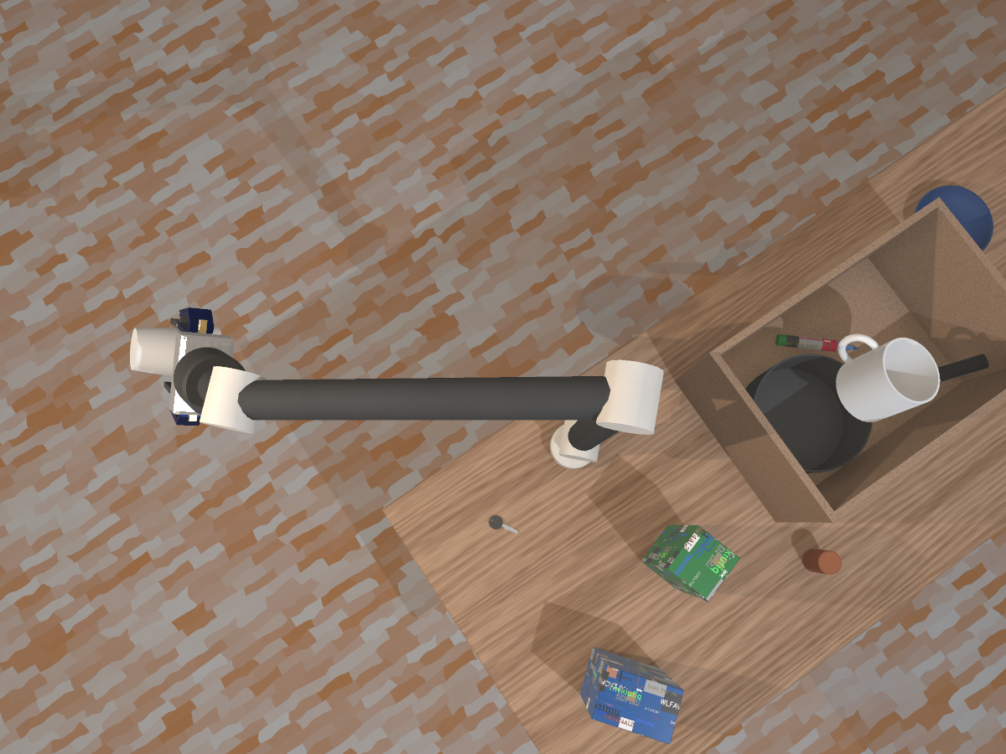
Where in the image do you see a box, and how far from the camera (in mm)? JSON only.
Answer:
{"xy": [630, 695], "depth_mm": 1068}

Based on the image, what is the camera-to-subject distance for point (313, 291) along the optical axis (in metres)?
2.234

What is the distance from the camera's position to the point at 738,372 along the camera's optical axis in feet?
4.258

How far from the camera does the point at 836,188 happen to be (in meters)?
2.289

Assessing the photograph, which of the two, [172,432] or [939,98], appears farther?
[939,98]

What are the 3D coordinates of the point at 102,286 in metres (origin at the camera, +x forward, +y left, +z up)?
(2.234, 1.065, 0.240)

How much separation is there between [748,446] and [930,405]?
1.114 feet

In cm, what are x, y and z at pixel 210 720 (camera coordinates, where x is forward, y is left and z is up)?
(205.1, 71.4, -84.1)

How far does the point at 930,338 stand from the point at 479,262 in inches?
47.95

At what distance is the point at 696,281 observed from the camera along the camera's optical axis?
2243mm

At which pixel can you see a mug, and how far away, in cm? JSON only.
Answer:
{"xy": [873, 382], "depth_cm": 110.0}

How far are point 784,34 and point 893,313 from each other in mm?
1373

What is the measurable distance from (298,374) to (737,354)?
1267 mm

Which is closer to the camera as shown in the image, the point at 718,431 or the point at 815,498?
the point at 815,498

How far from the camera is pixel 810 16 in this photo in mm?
2375

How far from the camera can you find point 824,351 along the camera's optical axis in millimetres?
1304

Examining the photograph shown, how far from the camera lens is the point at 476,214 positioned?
2.272m

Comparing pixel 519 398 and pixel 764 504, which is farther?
pixel 764 504

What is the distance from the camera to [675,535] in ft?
3.786
